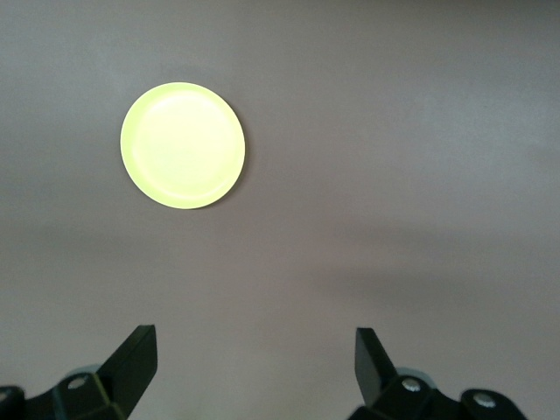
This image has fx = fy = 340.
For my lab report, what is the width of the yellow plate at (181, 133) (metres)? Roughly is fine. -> I'd say 0.19 m.
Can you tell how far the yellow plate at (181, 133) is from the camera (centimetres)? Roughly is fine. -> Around 51 cm.
